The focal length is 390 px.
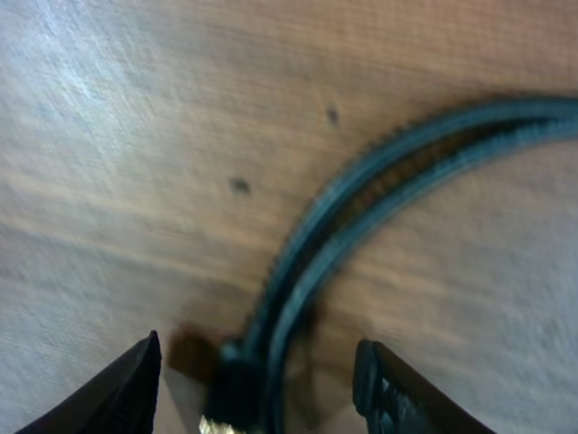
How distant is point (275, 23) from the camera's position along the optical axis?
91 mm

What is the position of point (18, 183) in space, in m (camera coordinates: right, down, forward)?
(-0.070, -0.009, 0.096)

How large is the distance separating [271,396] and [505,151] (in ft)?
0.269

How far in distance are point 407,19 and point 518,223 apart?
0.054 meters

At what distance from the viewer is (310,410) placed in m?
0.102

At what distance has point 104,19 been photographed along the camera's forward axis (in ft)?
0.300

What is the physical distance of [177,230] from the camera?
97 mm

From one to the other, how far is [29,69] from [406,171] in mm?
96

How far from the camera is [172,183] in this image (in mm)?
96

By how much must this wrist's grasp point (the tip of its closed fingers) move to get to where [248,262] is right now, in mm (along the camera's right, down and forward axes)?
(-3, -23, 3)

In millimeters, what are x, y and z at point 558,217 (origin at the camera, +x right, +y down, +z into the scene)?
(63, 0, 96)

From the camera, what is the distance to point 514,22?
0.091m

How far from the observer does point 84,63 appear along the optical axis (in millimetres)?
93

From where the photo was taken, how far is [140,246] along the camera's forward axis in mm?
98

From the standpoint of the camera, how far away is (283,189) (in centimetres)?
9.6

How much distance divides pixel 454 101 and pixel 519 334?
5.9cm

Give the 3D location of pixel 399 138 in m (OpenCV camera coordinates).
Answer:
(0.026, -0.018, 0.093)

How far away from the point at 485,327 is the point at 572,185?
0.128ft

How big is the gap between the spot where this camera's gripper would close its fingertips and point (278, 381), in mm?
10

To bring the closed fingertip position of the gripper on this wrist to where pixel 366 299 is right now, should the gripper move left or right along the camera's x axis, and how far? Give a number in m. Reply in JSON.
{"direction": "right", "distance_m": 0.026}
